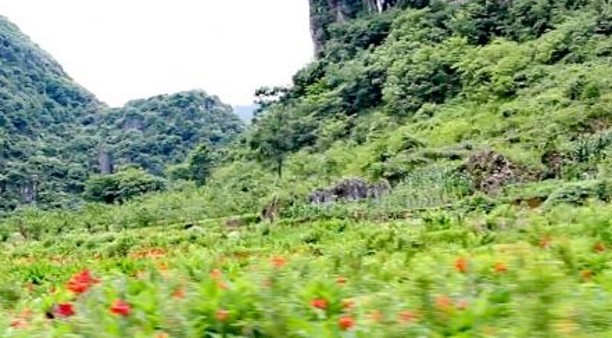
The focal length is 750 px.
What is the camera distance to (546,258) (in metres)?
5.12

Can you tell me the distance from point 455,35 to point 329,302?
6790cm

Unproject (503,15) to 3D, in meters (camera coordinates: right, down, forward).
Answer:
(17.62, -13.84, 70.92)

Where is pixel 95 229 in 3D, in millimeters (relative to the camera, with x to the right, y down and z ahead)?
(-13268, 3800, 45805)

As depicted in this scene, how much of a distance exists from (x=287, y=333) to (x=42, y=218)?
52.4 m

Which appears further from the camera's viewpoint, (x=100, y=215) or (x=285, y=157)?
(x=285, y=157)

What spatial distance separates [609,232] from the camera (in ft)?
21.6

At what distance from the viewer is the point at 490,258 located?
554 cm

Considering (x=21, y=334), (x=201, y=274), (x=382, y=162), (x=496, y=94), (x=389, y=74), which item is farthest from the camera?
(x=389, y=74)

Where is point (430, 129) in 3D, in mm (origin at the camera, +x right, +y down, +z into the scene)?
(8355, -2655, 52319)

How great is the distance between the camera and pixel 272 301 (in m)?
4.46

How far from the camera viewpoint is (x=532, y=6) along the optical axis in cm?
6818

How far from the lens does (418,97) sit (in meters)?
63.6

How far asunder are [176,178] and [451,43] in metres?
31.1

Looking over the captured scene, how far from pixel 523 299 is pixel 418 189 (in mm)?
32142

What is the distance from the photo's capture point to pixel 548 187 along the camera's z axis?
29.4 m

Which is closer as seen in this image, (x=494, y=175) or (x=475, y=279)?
(x=475, y=279)

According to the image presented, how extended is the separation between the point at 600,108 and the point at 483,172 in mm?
9278

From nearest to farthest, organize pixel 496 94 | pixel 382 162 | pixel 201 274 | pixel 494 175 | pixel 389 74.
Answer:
pixel 201 274, pixel 494 175, pixel 382 162, pixel 496 94, pixel 389 74

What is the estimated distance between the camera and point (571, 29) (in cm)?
5852

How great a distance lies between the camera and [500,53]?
61220 mm

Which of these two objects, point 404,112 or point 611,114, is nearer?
point 611,114

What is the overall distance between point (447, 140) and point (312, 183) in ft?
28.2
